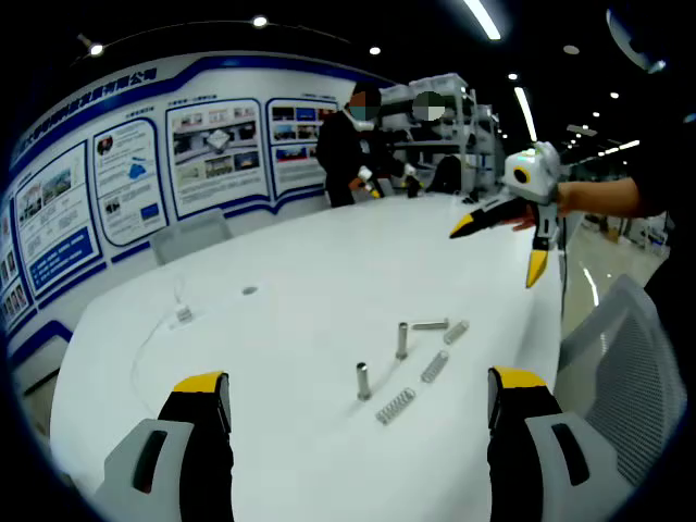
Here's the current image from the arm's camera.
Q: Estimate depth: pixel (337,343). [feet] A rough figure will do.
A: 1 ft
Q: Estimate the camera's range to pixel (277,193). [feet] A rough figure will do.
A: 7 ft
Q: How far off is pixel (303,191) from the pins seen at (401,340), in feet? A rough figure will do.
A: 8 ft
